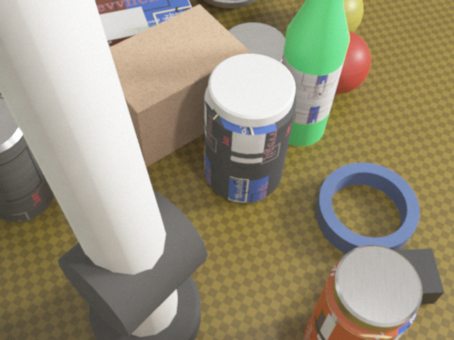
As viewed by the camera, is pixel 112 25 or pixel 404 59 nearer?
pixel 112 25

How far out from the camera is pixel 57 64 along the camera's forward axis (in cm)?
25.3

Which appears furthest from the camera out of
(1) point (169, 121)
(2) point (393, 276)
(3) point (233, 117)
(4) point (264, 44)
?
(4) point (264, 44)

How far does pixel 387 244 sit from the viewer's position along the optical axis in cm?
55.4

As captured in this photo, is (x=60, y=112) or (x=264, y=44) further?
(x=264, y=44)

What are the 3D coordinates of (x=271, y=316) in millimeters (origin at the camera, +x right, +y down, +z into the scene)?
(41, 137, 536)

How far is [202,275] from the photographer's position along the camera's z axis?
0.556 metres

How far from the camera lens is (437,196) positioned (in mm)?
615

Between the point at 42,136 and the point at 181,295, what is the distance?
262mm

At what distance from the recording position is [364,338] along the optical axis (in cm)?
40.6

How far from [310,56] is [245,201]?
0.530 feet

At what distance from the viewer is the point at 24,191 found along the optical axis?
541 millimetres

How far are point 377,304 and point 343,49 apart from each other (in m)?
0.248

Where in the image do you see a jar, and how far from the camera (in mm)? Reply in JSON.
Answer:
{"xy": [247, 126], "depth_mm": 495}

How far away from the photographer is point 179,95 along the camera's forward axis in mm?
569

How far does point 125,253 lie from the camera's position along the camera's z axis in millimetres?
368

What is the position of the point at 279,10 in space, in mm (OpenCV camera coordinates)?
(70, -213, 770)

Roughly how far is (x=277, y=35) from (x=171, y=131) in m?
0.192
